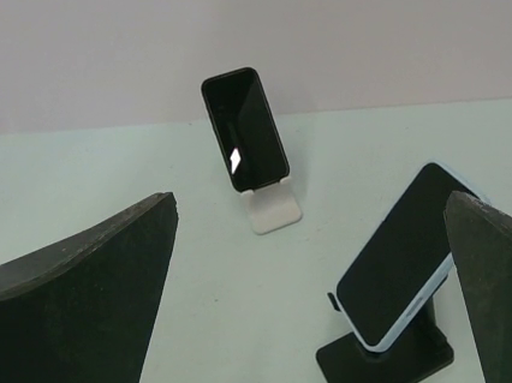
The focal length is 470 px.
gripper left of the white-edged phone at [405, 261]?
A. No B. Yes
B. Yes
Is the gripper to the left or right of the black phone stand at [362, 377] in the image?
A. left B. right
A. left
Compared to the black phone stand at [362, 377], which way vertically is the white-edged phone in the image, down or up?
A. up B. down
A. up
